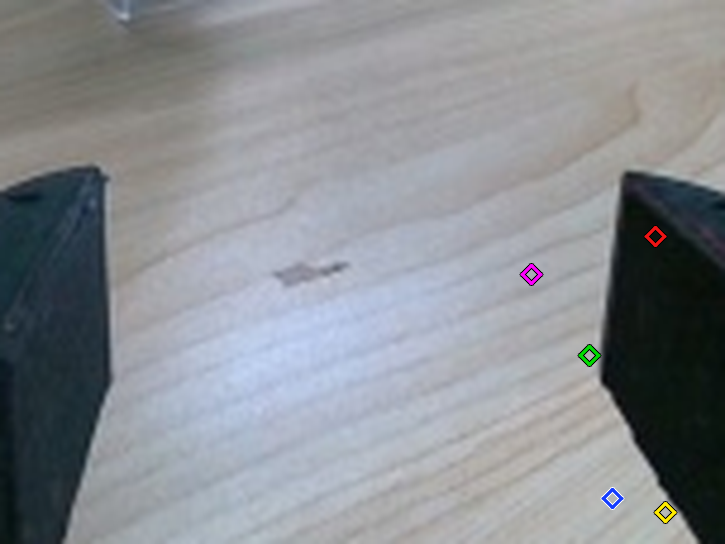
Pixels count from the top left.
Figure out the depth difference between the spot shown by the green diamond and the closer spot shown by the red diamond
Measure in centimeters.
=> 16.6 cm.
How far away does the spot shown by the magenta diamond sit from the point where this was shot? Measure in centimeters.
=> 27.1 cm.
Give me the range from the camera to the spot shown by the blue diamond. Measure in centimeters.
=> 24.0 cm.
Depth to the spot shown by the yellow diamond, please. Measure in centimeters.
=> 24.4 cm.
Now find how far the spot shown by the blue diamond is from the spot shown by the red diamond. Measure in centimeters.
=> 15.7 cm.
